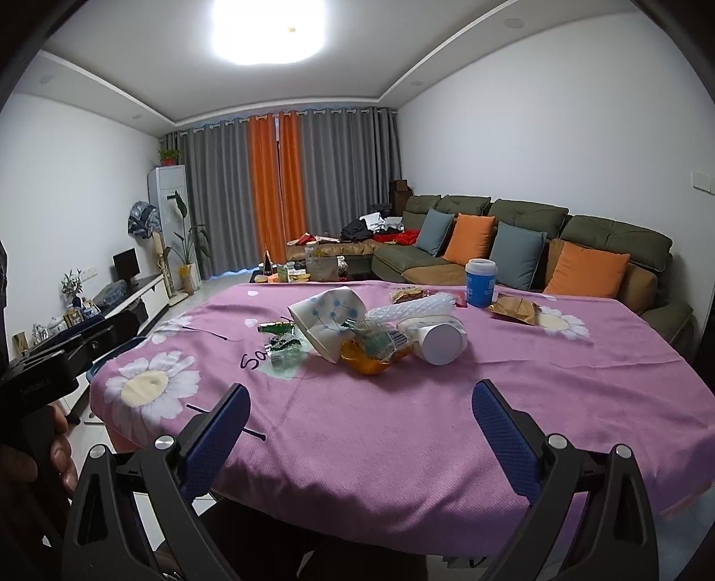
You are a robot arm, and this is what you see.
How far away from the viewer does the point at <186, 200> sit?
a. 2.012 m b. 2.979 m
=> b
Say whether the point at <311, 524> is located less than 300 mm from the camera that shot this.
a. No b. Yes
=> b
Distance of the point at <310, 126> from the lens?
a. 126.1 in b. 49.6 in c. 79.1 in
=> a
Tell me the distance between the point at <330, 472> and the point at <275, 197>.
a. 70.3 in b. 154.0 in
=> b
